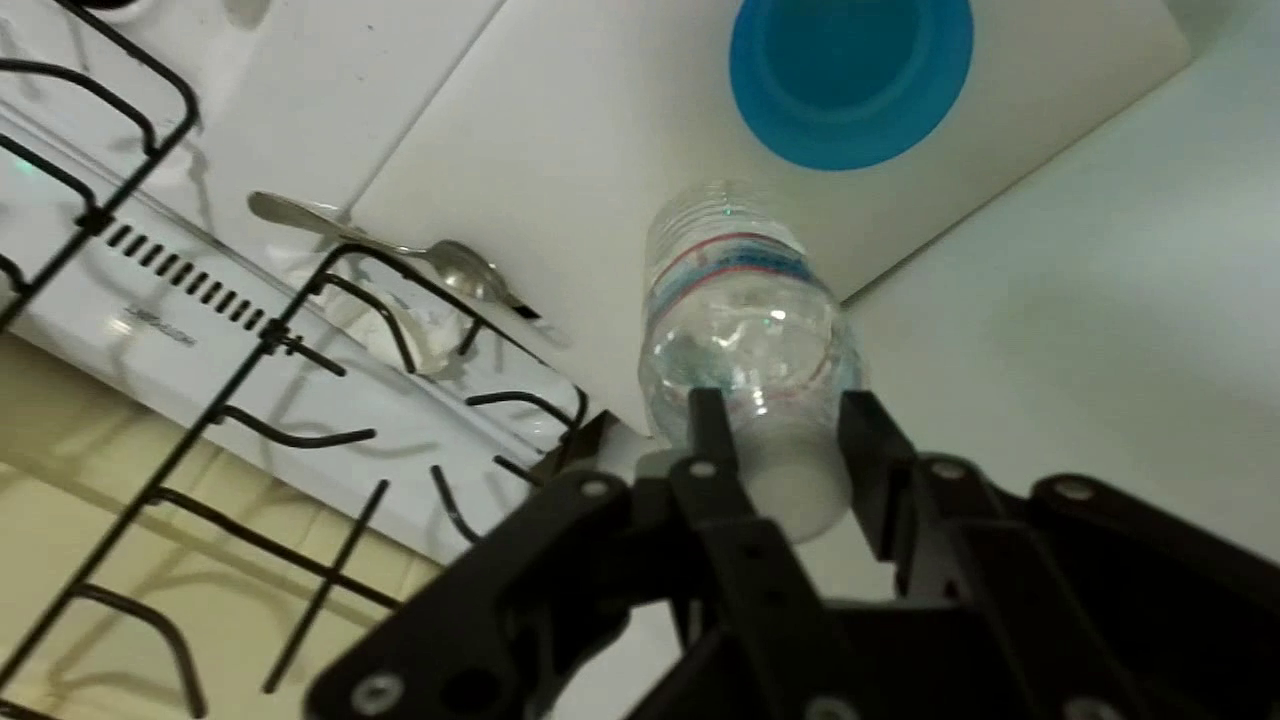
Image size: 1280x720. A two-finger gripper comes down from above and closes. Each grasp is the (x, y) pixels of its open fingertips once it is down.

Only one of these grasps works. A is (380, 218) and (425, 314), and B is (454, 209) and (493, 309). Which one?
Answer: B

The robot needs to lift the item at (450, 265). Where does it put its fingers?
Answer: [[417, 272], [518, 255]]

